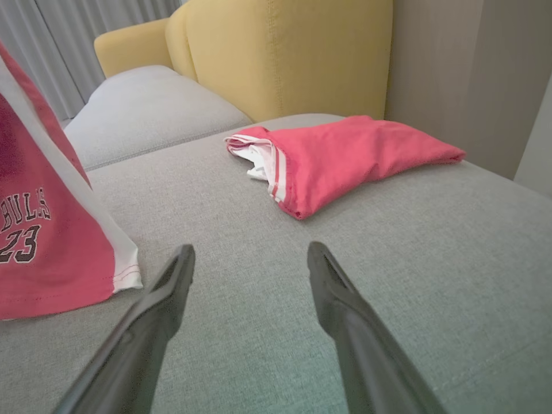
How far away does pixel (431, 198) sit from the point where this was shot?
I'd say 267 mm.
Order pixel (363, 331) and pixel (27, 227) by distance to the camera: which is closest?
Pixel (363, 331) is in front.
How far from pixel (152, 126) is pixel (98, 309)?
Close to 575 mm.
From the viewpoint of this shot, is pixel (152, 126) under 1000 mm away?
yes
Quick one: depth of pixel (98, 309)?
186 mm or so.
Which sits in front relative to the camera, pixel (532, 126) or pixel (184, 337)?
Should be pixel (184, 337).
